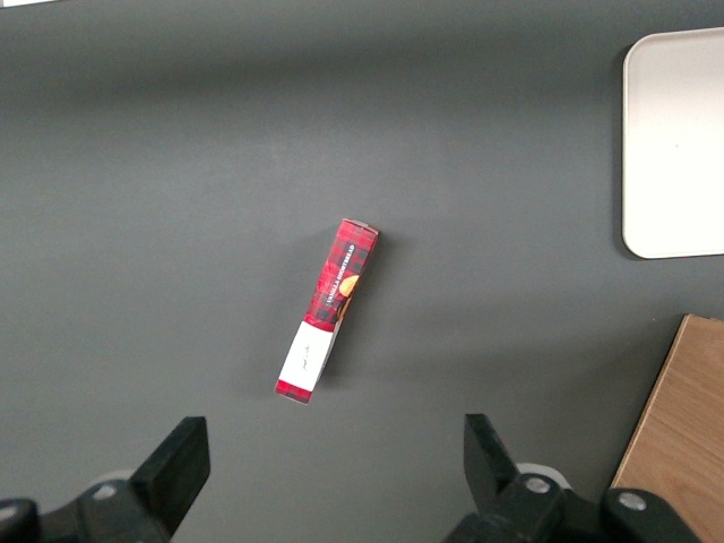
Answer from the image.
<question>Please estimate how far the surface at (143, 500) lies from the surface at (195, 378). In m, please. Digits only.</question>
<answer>0.516</answer>
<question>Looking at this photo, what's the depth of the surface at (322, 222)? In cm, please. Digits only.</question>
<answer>55.0</answer>
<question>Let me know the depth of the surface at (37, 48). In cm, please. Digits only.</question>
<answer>53.3</answer>
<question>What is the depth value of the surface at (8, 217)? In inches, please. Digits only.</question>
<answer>21.8</answer>
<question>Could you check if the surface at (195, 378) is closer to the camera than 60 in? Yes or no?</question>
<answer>Yes</answer>
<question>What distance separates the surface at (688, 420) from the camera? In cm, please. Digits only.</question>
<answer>49.6</answer>
